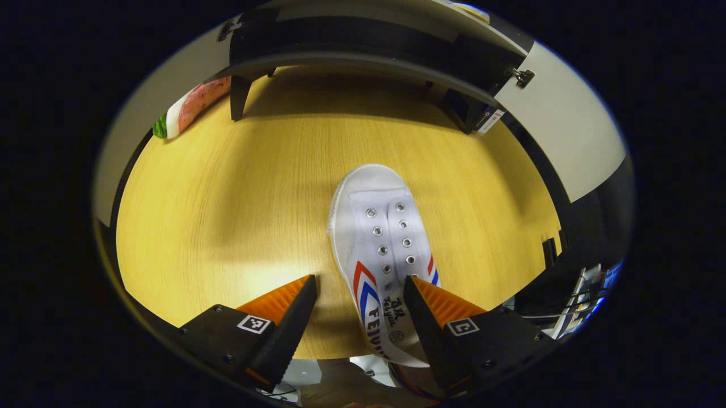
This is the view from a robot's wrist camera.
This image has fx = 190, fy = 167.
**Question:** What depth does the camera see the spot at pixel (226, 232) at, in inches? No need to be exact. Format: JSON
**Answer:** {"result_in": 6}

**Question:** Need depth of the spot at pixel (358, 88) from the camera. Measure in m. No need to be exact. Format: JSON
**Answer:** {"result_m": 0.30}

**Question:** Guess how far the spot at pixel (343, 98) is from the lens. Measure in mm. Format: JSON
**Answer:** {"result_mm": 272}

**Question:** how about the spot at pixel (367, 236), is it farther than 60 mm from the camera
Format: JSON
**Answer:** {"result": true}

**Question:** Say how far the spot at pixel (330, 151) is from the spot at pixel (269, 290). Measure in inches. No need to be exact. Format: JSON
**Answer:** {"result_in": 8}

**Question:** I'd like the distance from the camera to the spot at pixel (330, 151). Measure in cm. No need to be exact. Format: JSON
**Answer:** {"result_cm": 22}

